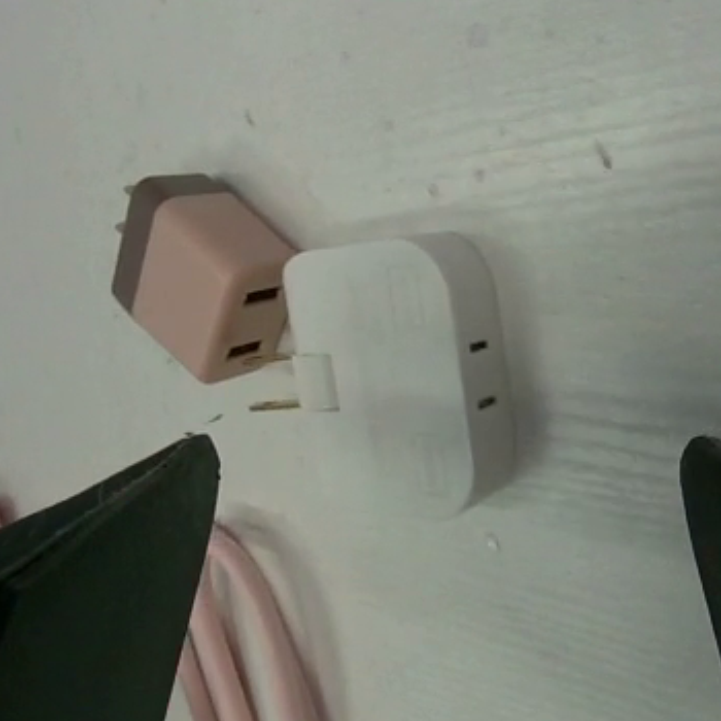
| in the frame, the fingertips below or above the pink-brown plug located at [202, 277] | below |
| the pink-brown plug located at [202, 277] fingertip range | 9.1 cm |
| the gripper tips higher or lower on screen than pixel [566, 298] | lower |
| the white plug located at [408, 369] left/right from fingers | 0.9 cm left |
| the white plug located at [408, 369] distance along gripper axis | 3.3 cm |
